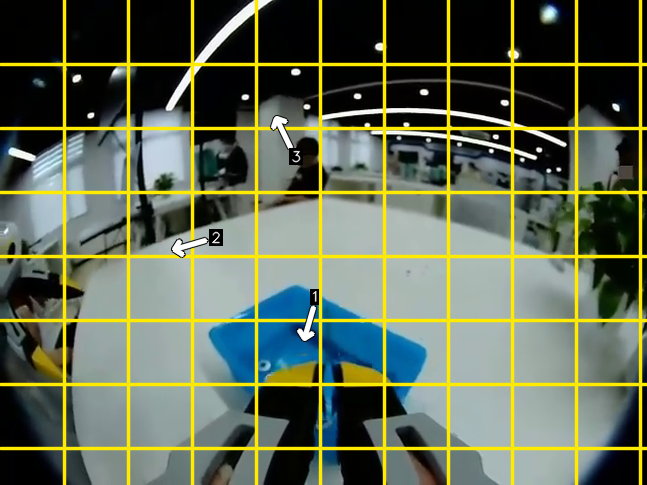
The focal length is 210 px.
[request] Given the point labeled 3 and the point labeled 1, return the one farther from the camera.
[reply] The point labeled 3
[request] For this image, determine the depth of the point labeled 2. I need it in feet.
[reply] 1.7 ft
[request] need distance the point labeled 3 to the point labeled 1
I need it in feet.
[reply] 12.9 ft
